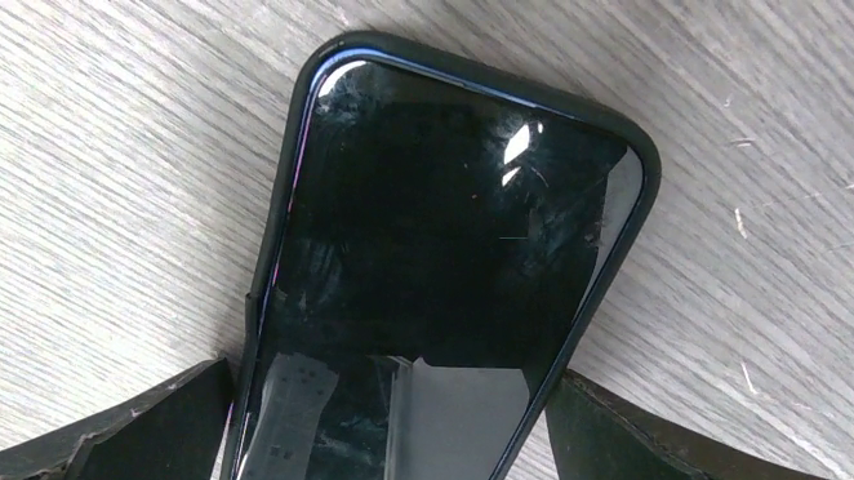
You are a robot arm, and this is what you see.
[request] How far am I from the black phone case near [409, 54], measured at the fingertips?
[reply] ~80 millimeters
